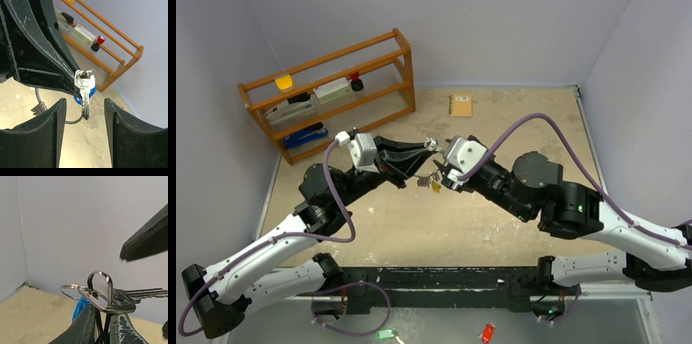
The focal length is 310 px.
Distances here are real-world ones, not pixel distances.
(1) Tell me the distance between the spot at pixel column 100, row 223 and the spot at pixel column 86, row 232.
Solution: 5 centimetres
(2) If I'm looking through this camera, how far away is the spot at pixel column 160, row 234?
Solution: 15 centimetres
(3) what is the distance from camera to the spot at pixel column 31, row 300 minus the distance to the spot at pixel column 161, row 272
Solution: 15 centimetres
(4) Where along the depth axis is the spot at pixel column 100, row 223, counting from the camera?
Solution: 84 centimetres
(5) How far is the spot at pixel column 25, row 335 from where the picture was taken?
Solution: 80 centimetres
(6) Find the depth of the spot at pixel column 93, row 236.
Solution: 87 centimetres
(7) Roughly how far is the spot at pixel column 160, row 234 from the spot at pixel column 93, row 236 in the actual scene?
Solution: 72 centimetres
